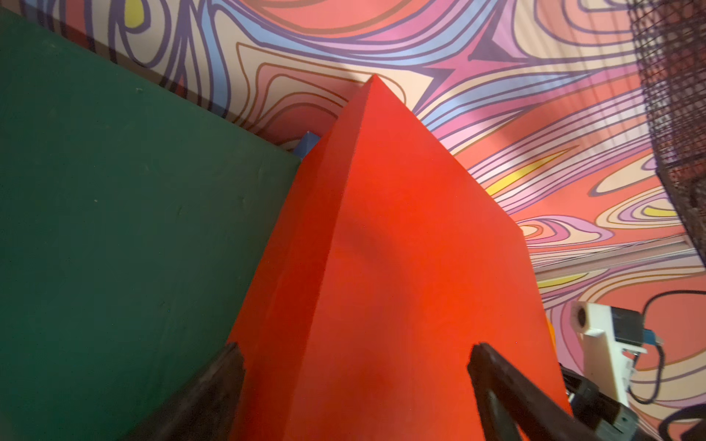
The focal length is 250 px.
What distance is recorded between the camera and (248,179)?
223 millimetres

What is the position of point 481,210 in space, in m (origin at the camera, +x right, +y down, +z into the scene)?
(0.126, -0.006, 0.243)

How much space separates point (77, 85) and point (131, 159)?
5.5cm

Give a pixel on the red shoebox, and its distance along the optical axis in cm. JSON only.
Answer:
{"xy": [382, 248], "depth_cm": 13.9}

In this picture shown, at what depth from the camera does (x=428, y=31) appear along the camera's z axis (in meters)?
0.22

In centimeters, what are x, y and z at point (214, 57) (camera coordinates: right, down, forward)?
(-13.2, -14.1, 23.4)

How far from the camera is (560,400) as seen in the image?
0.741ft

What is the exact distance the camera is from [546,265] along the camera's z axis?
0.70m

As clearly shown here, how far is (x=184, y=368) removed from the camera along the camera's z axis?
0.15 metres

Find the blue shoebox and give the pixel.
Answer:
(308,147)

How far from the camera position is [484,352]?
0.09 meters

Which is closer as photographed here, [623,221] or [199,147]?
[199,147]

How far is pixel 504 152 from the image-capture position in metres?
0.35

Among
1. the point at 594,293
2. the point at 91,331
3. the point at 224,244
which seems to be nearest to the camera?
the point at 91,331

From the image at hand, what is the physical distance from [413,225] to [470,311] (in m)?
0.07

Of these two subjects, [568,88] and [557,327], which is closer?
[568,88]

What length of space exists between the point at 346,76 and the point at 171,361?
0.26m

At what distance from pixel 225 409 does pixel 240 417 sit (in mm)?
27

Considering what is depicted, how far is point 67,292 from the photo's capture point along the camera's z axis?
0.13 m

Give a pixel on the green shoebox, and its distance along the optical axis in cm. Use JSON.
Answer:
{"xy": [134, 210], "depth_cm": 16.2}
